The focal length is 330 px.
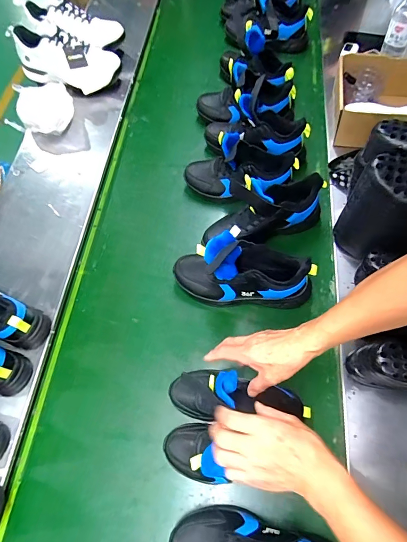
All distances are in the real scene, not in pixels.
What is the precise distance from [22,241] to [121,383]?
415 mm

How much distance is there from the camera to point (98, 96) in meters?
1.097

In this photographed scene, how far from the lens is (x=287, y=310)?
67.9 centimetres

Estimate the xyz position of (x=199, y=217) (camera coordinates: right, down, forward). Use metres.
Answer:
(-0.004, -0.128, 0.848)

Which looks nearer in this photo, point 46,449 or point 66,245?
point 46,449

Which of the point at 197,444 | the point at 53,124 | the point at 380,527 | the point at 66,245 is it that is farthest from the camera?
the point at 53,124

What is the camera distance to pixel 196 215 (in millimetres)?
857

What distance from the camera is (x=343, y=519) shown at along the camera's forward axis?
307mm

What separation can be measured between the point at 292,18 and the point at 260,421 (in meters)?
1.218

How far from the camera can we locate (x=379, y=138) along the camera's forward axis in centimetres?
57.9

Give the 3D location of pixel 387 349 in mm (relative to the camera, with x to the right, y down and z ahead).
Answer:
(285, 122, 476)

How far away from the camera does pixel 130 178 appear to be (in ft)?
3.119

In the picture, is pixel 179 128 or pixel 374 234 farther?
pixel 179 128

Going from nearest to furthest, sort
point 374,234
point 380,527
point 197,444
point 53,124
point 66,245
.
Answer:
point 380,527, point 197,444, point 374,234, point 66,245, point 53,124

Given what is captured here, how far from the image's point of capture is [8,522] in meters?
0.564

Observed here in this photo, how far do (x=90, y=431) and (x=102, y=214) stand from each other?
20.49 inches

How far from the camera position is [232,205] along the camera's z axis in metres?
0.838

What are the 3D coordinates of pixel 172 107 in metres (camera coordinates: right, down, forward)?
(-0.085, -0.489, 1.082)

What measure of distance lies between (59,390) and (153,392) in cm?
17.7

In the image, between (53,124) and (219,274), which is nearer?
(219,274)

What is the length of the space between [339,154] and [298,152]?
11.2cm

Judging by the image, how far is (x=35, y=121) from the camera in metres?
0.986

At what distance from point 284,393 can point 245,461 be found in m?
0.170
